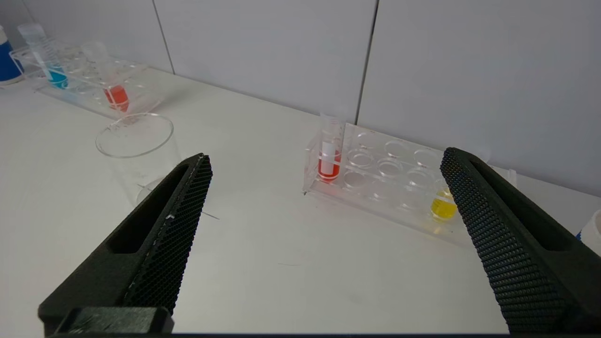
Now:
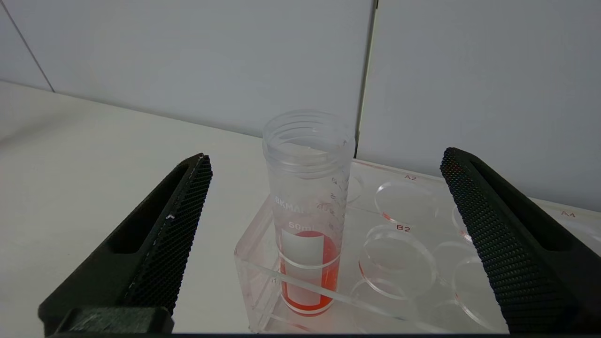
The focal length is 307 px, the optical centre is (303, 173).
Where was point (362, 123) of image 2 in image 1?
[361, 105]
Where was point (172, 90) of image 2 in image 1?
[254, 79]
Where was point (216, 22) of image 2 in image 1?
[287, 46]
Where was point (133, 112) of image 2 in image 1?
[227, 89]
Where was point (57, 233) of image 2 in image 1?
[210, 149]
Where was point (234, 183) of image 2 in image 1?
[291, 132]
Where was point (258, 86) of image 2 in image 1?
[306, 81]
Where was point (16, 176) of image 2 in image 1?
[178, 122]
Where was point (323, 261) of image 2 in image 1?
[335, 152]
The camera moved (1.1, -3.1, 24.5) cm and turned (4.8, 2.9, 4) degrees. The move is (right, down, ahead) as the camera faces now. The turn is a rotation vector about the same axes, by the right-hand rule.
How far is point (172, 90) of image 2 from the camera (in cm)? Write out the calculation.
Match in image 1: (254, 79)
Lens distortion: small
Corrected for the turn = (254, 79) rotated by (-4.8, -2.9, -4) degrees = (234, 110)
Parallax in x = 234 - 172 = 62 px
Pixels from centre = 234 - 303 = -69 px
Depth = (focal length * move right - pixels from centre * move ahead) / parallax = (307 * 1.1 - (-69) * 24.5) / 62 = (337.7 - (-1690.5)) / 62 = 2028.2 / 62 = 32.7 cm
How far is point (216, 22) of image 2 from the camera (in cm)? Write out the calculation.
Match in image 1: (287, 46)
Lens distortion: small
Corrected for the turn = (287, 46) rotated by (-4.8, -2.9, -4) degrees = (264, 77)
Parallax in y = 77 - 22 = 55 px
Pixels from centre = 77 - 173 = -96 px
Depth = (focal length * move down - pixels from centre * move ahead) / parallax = (307 * (-3.1) - (-96) * 24.5) / 55 = (-951.7 - (-2352)) / 55 = 1400.3 / 55 = 25.5 cm
